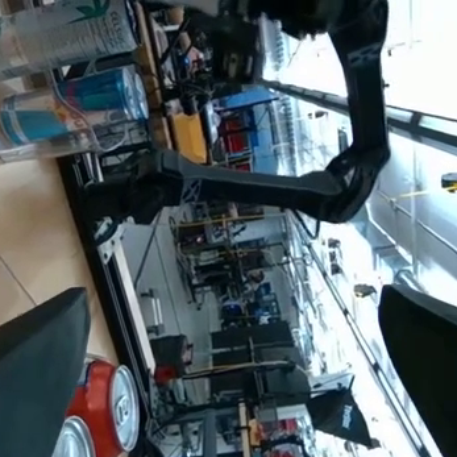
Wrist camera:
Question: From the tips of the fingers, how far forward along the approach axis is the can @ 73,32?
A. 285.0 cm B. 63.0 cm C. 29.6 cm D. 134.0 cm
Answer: C

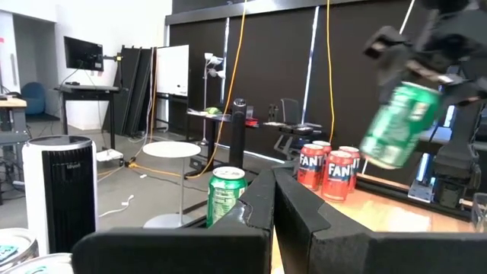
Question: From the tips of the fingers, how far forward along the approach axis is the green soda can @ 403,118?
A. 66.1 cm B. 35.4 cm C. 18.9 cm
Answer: C

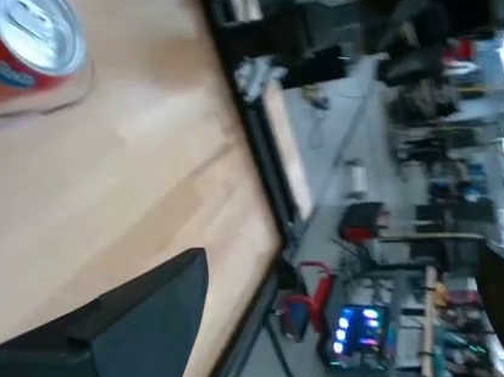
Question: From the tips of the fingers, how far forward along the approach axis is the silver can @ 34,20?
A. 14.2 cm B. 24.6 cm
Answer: A

